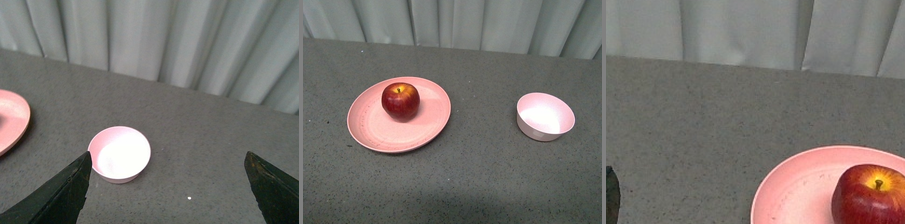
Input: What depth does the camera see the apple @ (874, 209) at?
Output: That's 37.7 cm.
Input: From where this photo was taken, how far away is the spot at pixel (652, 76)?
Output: The spot at pixel (652, 76) sits about 68.1 cm away.
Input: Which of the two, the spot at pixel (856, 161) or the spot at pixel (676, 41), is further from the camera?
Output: The spot at pixel (676, 41) is farther.
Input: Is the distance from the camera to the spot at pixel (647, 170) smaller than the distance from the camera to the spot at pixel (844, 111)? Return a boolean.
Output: True
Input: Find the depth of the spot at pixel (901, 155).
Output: The spot at pixel (901, 155) sits about 55.5 cm away.
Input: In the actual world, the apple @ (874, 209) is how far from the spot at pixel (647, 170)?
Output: It's about 26.5 cm.
